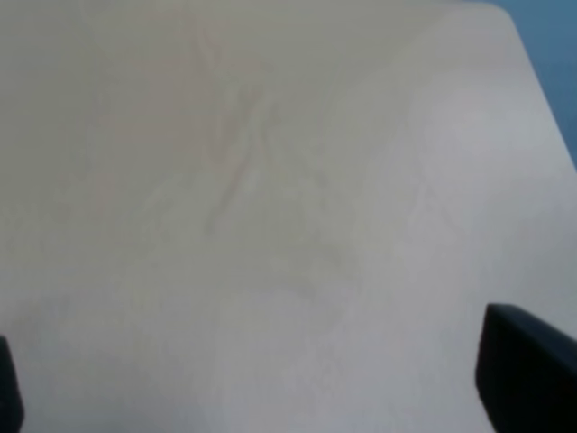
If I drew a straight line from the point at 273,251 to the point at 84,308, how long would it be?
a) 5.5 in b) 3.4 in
a

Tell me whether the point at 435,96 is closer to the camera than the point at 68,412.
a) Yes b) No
b

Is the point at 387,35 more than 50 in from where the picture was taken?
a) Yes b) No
b

